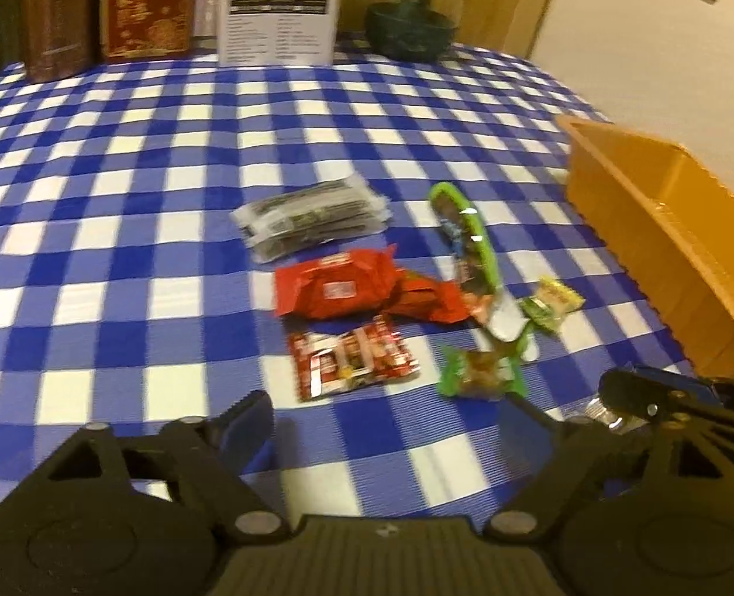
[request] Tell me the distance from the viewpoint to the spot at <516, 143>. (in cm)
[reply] Looks like 41.0 cm.
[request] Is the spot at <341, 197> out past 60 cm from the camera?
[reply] no
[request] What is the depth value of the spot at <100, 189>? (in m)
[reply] Estimated at 0.259 m.
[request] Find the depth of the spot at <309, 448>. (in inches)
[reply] Somewhere near 6.9 in.
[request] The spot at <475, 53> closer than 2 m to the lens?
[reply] yes
